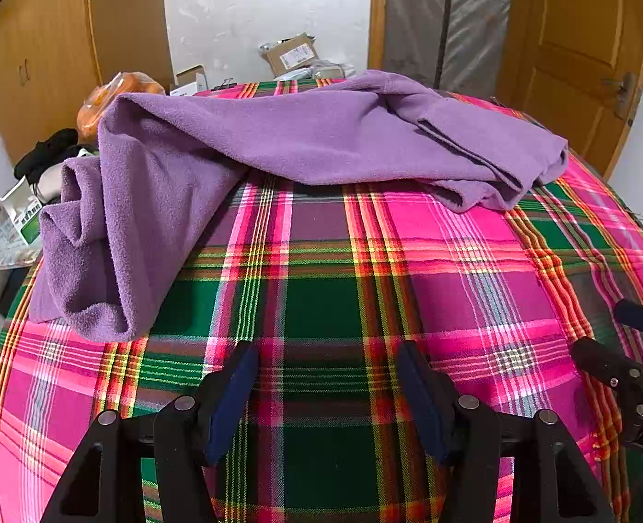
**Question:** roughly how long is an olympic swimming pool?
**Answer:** 50 metres

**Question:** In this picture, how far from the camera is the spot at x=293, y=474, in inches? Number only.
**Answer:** 3.5

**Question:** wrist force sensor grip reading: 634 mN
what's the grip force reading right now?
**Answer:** the grip force reads 634 mN.

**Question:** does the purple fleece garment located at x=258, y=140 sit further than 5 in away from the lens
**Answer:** Yes.

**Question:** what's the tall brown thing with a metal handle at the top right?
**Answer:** a wooden door

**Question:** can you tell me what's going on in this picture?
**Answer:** a crumpled purple fleece cloth lies on a surface covered with bright plaid fabric, with black gripper fingers in front and a door, a cabinet and some clutter behind.

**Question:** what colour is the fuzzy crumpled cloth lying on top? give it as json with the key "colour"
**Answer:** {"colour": "purple"}

